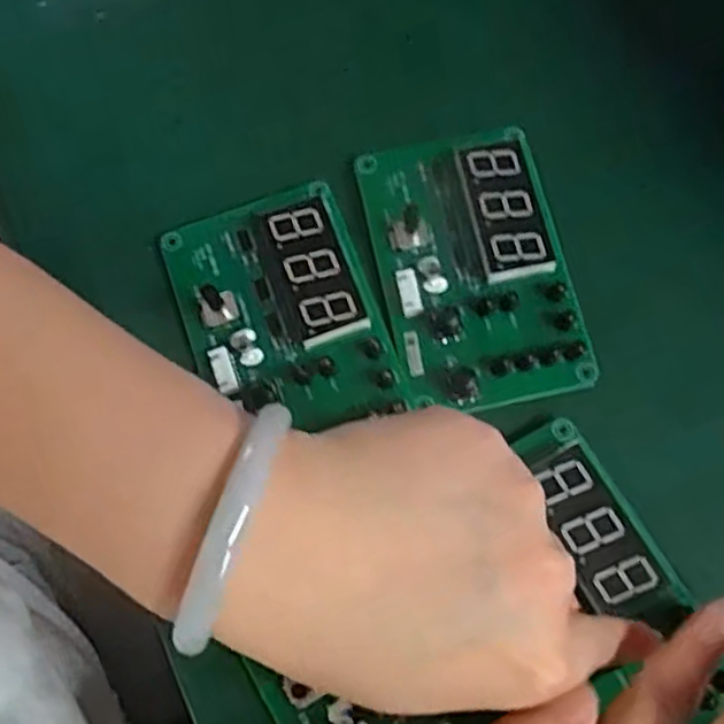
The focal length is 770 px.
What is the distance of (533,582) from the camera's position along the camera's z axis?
0.20m

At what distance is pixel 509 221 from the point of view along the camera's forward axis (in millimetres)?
319

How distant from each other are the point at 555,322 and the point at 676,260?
16.9cm

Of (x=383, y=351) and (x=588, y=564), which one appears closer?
(x=588, y=564)

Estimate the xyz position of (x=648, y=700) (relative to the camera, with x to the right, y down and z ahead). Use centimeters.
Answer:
(8.5, 10.0, 22.7)

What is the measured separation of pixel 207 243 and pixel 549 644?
20.9cm

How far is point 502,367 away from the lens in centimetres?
30.6

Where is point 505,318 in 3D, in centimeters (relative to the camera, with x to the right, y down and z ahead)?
(5.8, -1.8, 31.3)

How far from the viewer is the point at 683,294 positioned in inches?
17.46

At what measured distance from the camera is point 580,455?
0.28 metres

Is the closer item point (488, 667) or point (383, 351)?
point (488, 667)

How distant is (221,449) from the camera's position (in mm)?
189

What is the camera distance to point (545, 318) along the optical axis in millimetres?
312

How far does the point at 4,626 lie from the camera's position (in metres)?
0.30

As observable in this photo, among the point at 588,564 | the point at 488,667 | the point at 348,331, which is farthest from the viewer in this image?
the point at 348,331

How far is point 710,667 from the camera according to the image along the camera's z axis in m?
0.24

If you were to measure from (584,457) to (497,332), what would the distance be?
61mm

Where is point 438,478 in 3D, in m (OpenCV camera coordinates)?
(0.020, 0.030, 0.200)

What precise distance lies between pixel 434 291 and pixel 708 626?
157 millimetres

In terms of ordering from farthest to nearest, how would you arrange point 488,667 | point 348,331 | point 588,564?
point 348,331 → point 588,564 → point 488,667

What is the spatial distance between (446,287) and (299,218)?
67mm

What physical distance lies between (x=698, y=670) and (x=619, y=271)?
0.27 m

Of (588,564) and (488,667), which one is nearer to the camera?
(488,667)
